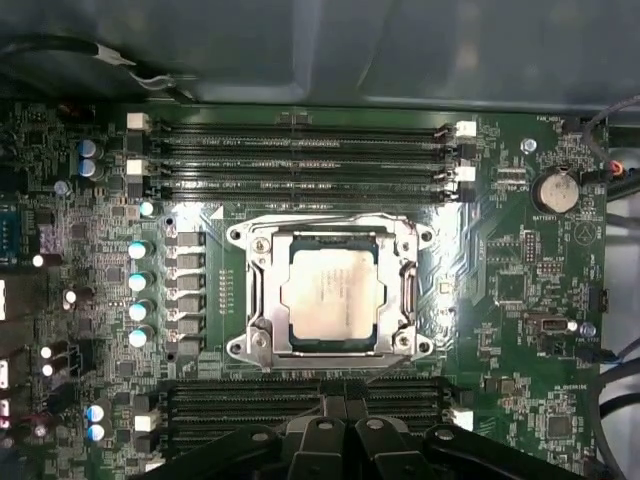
> How far is it from the cpu located at (332, 283) over to pixel (524, 161)? Report lengths in cm. Format: JSON
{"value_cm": 11.7}
> Tell me how far into the scene the cpu located at (332, 283) sits, measured from the camera. Report lengths in cm. Format: JSON
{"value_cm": 19.0}
> What's the distance to pixel (278, 103) from the camera position? Report lengths in cm. Format: JSON
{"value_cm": 19.4}
